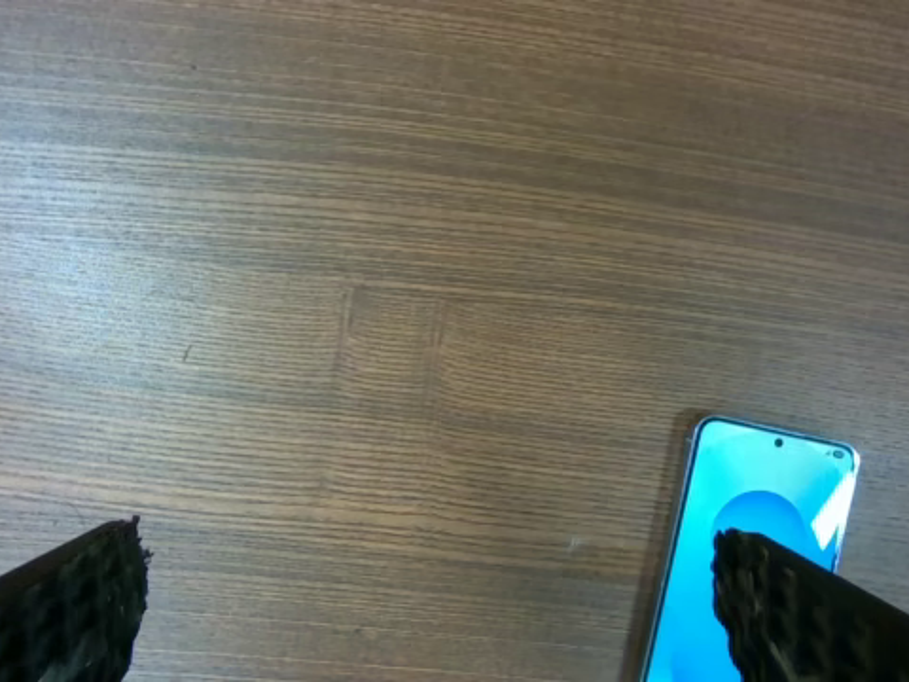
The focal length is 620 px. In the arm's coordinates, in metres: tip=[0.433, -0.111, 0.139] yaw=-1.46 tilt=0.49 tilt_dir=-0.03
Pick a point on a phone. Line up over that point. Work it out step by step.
Phone: at (694, 584)
Where the gripper would land: (411, 440)
Error right in the image ≈ 0.115 m
Error up in the image ≈ -0.058 m
Image right, in the arm's axes = (cos(yaw), sin(yaw)) = (cos(-1.46), sin(-1.46)) = (0.111, -0.994)
Image up, in the arm's axes = (-sin(yaw), cos(yaw)) = (0.994, 0.111)
Move = error right × image right + error up × image up = 0.115 × (0.111, -0.994) + (-0.058) × (0.994, 0.111) = (-0.045, -0.121) m
New position = tip + move = (0.433, -0.111) + (-0.045, -0.121) = (0.388, -0.232) m
Distance to move = √((-0.045)² + (-0.121)²) = 0.129 m
Lined up before the move (within 0.02 m)? 0.129 ≥ 0.02, so no
